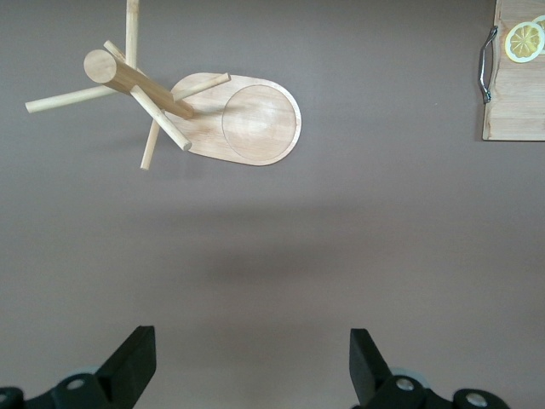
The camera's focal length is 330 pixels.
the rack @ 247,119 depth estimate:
0.520 m
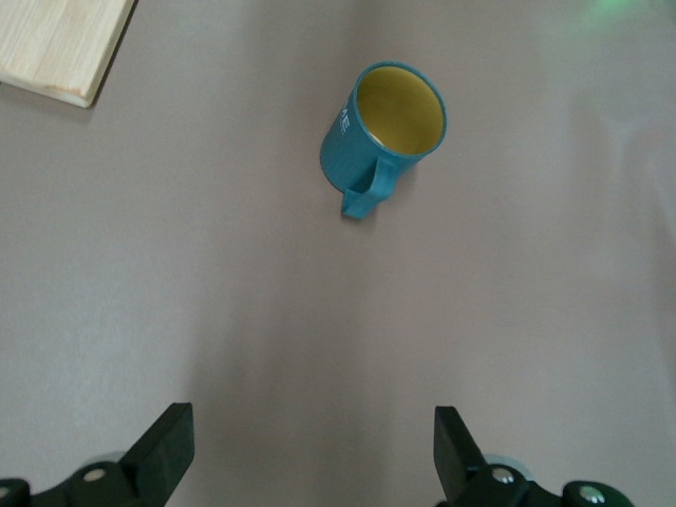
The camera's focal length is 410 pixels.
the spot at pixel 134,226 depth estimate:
0.309 m
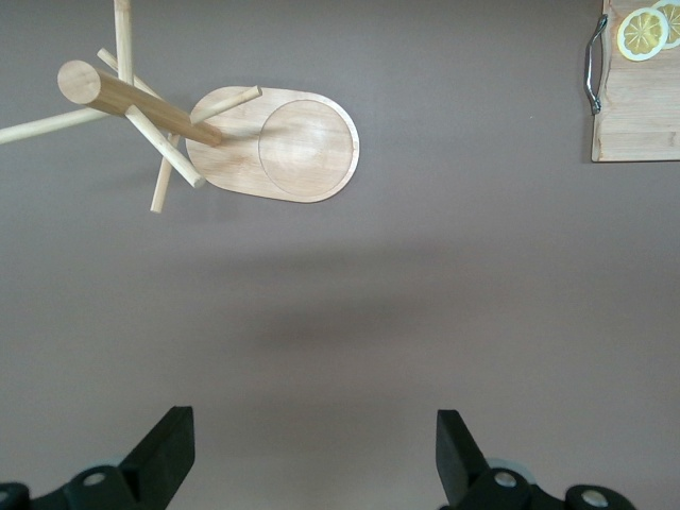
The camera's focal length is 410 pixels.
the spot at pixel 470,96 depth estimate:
0.517 m
